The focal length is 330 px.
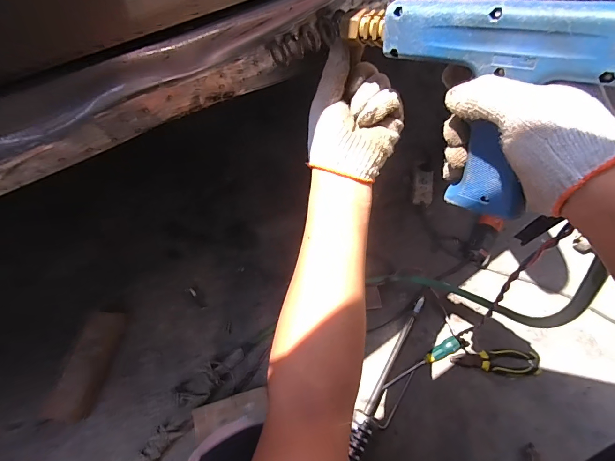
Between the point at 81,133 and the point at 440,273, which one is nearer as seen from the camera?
the point at 81,133

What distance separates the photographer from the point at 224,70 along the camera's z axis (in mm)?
276

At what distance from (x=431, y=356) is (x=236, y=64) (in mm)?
723

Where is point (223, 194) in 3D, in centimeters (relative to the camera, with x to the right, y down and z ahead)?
(-25.9, -11.3, 103.4)

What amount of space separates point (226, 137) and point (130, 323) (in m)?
0.595

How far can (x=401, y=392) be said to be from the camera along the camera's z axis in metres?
0.734

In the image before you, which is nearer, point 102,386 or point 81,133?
point 81,133

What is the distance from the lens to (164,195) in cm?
99.0

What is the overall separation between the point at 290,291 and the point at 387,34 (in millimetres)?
247

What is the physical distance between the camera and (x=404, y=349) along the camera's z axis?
30.15 inches

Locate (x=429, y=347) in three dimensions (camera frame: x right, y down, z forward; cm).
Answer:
(28.4, 27.3, 77.7)

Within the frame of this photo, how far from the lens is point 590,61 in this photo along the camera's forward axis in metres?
0.192

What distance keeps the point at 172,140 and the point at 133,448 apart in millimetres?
776

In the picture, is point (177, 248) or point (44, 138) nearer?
point (44, 138)

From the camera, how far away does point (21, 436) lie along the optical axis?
66.4 cm

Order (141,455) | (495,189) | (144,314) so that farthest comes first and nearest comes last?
(144,314) → (141,455) → (495,189)

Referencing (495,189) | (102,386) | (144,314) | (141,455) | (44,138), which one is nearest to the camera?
(44,138)

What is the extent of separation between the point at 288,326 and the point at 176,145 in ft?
2.740

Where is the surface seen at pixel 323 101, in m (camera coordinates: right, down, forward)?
(0.016, -0.125, 0.324)

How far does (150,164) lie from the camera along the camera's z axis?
0.967 m

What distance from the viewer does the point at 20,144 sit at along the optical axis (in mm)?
225

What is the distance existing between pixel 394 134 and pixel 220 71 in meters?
0.172

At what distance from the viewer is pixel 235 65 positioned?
0.917 ft
